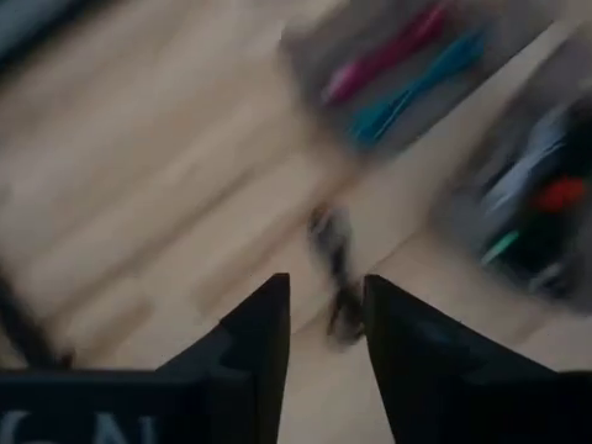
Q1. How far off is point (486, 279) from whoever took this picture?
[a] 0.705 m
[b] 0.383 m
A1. [b]

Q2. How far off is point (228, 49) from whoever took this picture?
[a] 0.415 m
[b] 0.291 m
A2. [a]

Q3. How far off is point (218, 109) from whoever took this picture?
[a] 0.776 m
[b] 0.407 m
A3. [b]

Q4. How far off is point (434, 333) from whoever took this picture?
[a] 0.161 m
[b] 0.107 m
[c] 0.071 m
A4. [c]

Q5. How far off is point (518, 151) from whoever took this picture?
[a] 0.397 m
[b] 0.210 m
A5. [a]

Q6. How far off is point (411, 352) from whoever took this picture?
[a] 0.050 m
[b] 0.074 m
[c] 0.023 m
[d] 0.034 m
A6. [b]

